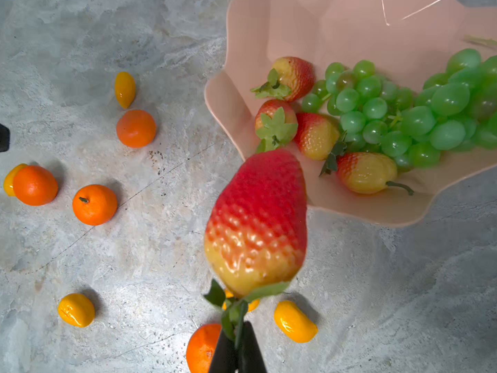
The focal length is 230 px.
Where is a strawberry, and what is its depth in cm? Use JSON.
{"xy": [257, 222], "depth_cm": 8.4}
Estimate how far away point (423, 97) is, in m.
0.165
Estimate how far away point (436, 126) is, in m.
0.157
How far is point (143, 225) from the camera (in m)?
0.262
